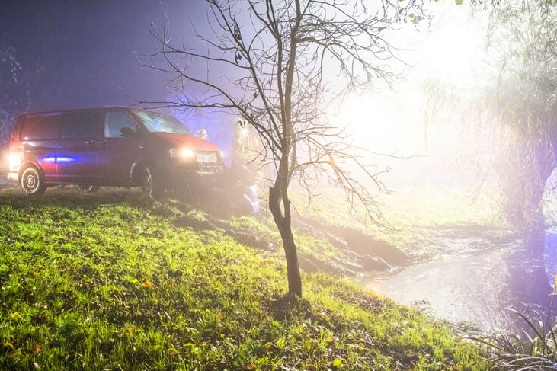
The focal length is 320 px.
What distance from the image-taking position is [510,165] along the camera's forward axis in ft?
41.3

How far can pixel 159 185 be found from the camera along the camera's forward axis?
27.6 feet

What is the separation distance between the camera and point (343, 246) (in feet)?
39.5

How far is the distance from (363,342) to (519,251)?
40.0 feet

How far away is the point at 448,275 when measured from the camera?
10820 mm

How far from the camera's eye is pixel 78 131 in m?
8.28

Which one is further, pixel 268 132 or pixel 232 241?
pixel 232 241

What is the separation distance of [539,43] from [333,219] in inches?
371

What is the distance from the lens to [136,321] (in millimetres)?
3937

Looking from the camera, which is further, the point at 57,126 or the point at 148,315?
the point at 57,126

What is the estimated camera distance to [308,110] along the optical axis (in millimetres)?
5684

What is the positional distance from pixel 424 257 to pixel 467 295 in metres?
3.50

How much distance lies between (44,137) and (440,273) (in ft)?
42.5

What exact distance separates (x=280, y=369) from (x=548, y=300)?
8.83m

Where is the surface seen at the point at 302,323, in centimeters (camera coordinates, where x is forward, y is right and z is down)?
(484, 34, 210)

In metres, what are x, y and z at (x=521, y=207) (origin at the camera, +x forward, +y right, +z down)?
(12.83, 9.43, 0.87)

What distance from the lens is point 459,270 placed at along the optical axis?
1132 centimetres

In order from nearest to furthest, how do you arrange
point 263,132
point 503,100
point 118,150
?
point 263,132 < point 118,150 < point 503,100

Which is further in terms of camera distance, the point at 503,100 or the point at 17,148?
the point at 503,100

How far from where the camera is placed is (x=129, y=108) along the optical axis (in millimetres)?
8125

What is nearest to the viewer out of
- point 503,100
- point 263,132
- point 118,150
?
point 263,132

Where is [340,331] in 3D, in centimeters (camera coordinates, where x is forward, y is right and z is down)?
(498, 95, 228)

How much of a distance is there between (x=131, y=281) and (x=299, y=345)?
106 inches
